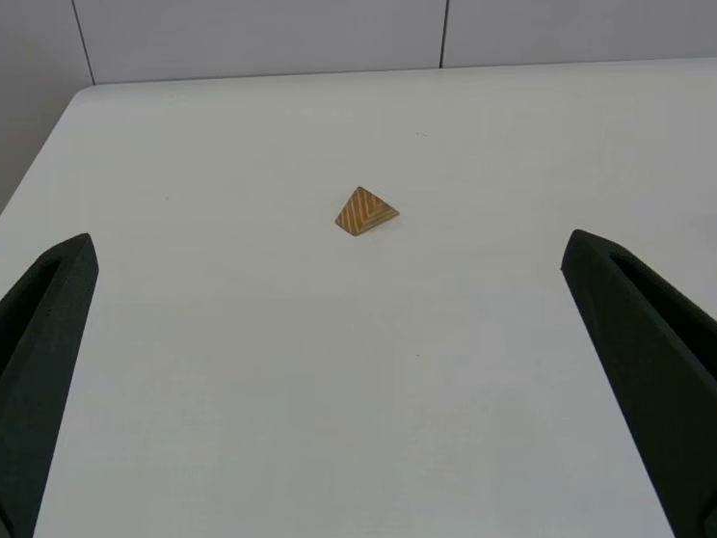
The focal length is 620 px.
Of the spot at (629, 300) and the spot at (173, 377), the one in front from the camera's view is the spot at (629, 300).
Of the spot at (374, 279) and the spot at (512, 454), the one in front from the camera's view is the spot at (512, 454).
Of the spot at (537, 18) and the spot at (42, 386), the one in front from the camera's view is the spot at (42, 386).
The vector from the spot at (537, 18) to the spot at (42, 386) has a length of 72 centimeters.
The 3D distance between the spot at (374, 279) and the spot at (629, 300) comes to 33 centimeters.
The camera's distance to the spot at (555, 4) comes out to 69 centimeters.
The spot at (512, 454) and the spot at (173, 377) are 19 centimeters apart.
